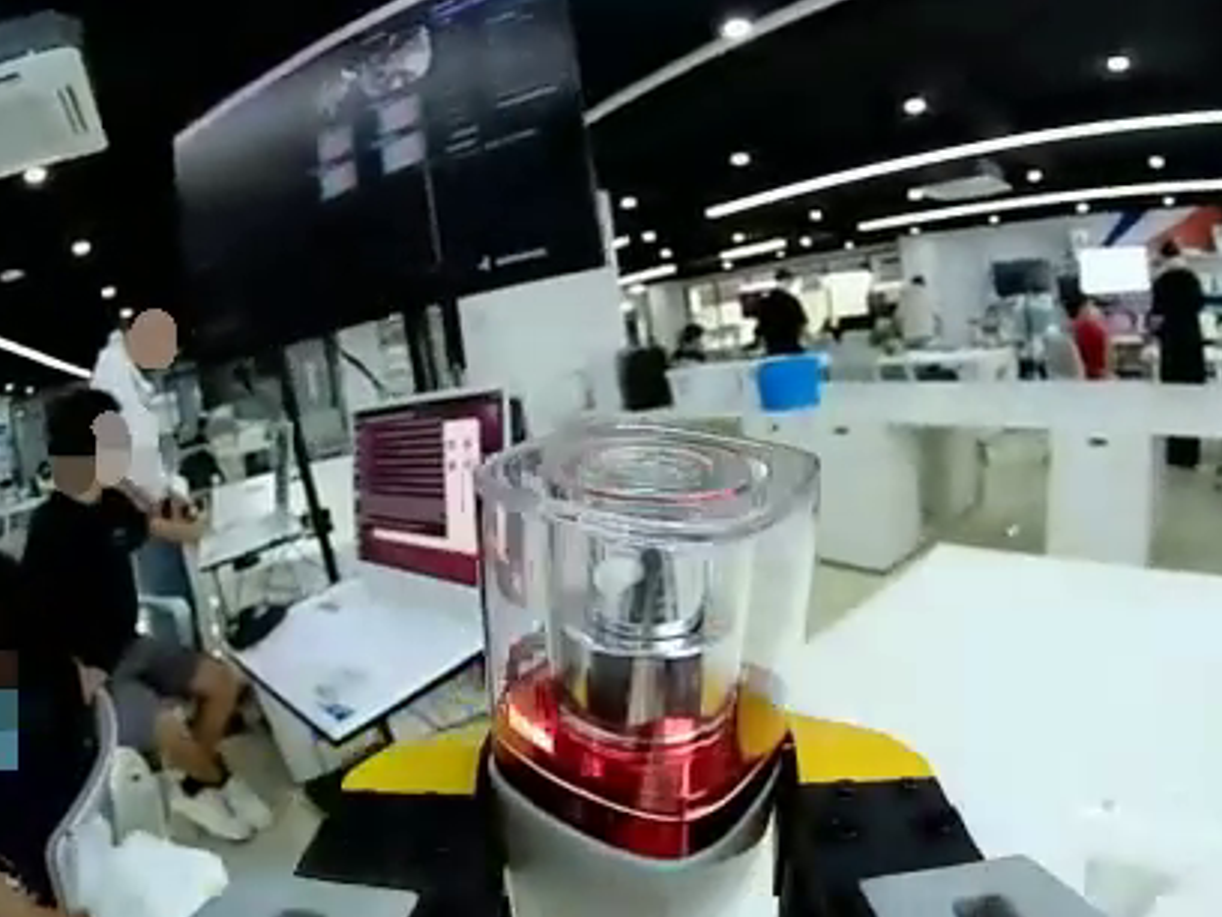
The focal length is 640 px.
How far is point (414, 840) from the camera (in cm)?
7.0
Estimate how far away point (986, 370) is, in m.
3.98
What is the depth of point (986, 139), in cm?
403.2
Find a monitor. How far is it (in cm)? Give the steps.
Pixel: (420, 448)
Edges: (431, 397), (431, 576)
Size in the image = 576 − 397 = 179 px
True size ≈ 21.6 cm
Distance = focal length × true size / size in the image = 640 × 21.6 / 179 = 77.2 cm
